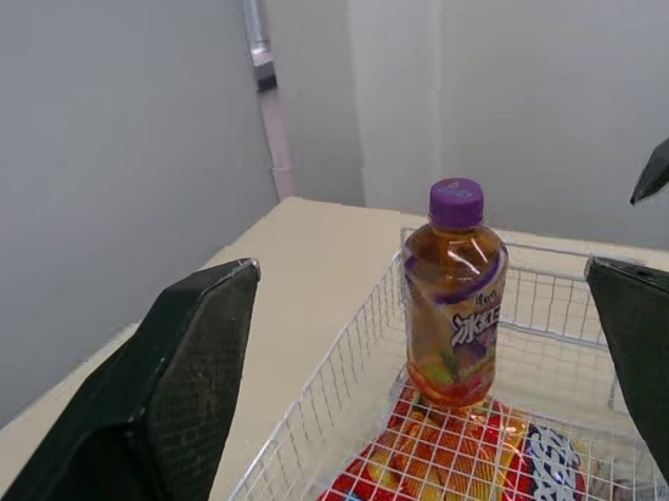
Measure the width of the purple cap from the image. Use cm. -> 2.6 cm.
